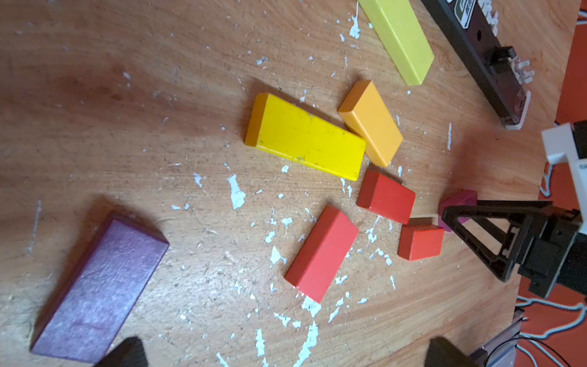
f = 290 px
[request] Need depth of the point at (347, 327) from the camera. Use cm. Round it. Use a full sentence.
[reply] From the lens, the point at (347, 327) is about 26 cm away.
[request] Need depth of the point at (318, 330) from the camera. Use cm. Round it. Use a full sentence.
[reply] From the lens, the point at (318, 330) is about 24 cm away.
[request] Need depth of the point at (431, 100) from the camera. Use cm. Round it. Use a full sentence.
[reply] From the lens, the point at (431, 100) is about 29 cm away.
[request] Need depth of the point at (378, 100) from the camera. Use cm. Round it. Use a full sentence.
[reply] From the lens, the point at (378, 100) is about 22 cm away.
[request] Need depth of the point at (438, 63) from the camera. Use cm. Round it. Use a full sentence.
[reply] From the lens, the point at (438, 63) is about 28 cm away.
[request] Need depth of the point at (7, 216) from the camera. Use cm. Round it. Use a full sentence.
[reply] From the lens, the point at (7, 216) is about 11 cm away.
